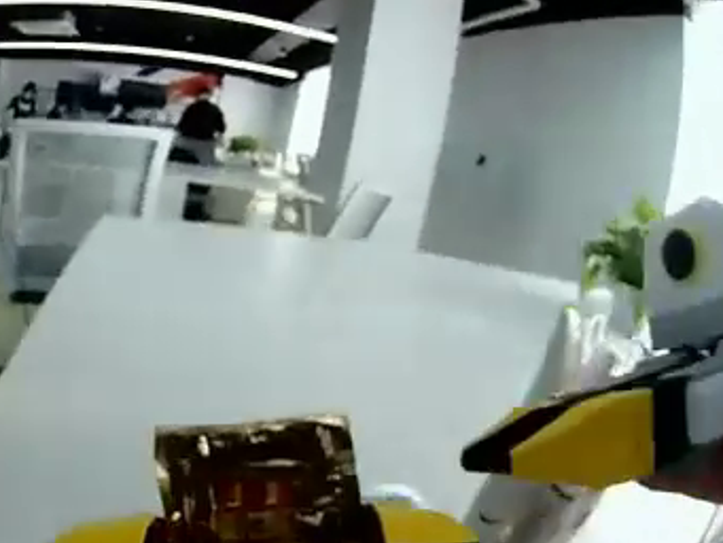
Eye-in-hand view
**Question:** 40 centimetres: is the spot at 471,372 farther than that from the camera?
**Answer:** Yes.

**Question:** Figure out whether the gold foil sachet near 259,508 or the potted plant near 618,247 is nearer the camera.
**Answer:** The gold foil sachet is closer to the camera.

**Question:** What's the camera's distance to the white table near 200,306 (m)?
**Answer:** Its depth is about 0.588 metres.

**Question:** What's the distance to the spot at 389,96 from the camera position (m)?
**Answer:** The depth is 3.019 metres.

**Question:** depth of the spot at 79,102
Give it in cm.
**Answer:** Around 416.4 centimetres.

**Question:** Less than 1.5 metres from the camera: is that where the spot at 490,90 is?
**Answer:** No.

